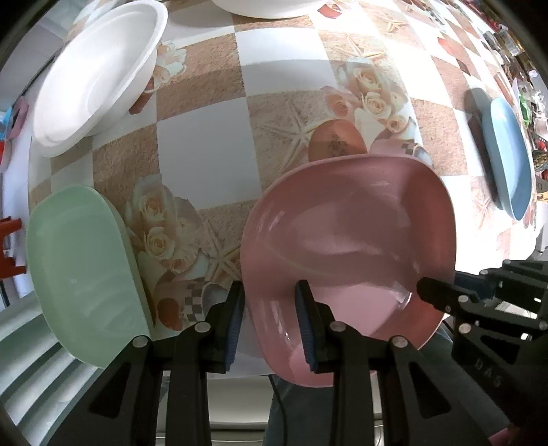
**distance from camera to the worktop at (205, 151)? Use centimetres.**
10.5 centimeters

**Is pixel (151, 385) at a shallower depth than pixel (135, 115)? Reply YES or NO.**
YES

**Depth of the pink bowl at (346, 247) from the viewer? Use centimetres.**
10.8 centimeters

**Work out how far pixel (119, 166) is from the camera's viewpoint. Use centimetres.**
10.3 centimeters

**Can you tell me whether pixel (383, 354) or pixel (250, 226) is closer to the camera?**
Pixel (383, 354)

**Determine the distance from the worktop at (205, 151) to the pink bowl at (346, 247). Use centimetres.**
9.3 centimeters

